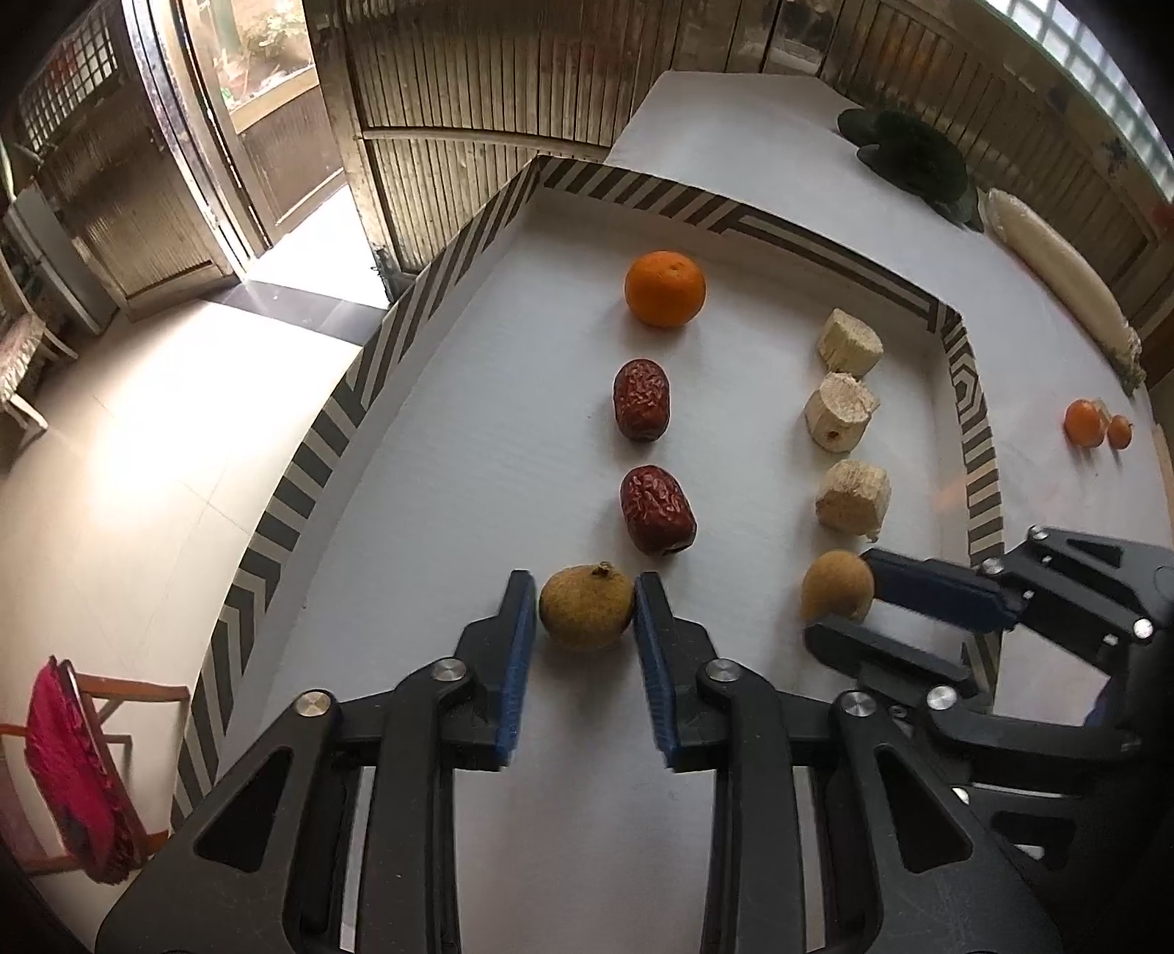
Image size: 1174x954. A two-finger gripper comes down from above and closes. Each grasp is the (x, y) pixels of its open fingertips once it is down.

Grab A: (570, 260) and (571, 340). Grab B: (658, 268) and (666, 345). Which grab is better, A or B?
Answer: B

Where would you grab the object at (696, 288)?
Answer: [[602, 254], [728, 365]]

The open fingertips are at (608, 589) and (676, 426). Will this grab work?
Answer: No

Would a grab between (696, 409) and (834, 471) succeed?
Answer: No

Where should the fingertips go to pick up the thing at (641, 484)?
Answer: [[587, 473], [721, 559]]

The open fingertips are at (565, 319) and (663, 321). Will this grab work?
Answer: No

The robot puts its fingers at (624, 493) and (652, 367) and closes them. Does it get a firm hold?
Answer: No

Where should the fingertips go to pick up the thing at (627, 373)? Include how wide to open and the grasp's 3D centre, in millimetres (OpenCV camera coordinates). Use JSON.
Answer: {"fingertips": [[582, 404], [693, 412]], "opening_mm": 39, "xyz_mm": [20, -24, 154]}

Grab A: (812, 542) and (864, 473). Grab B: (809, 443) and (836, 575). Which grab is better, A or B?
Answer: A

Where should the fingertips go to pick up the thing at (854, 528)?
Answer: [[756, 463], [915, 541]]

